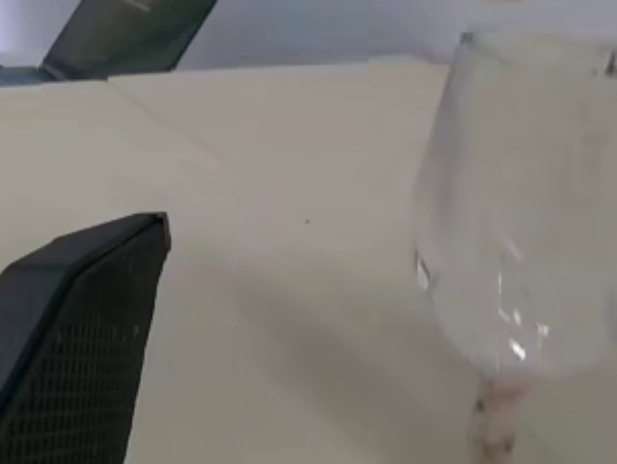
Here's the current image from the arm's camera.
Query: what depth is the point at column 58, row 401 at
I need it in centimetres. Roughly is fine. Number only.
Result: 7
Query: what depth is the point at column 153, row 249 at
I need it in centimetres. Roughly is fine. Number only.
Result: 10
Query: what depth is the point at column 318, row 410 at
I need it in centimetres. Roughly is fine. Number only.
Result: 32
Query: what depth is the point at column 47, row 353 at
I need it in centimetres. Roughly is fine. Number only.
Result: 7
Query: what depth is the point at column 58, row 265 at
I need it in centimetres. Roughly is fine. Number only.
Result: 8
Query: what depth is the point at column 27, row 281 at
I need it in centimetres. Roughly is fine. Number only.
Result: 8
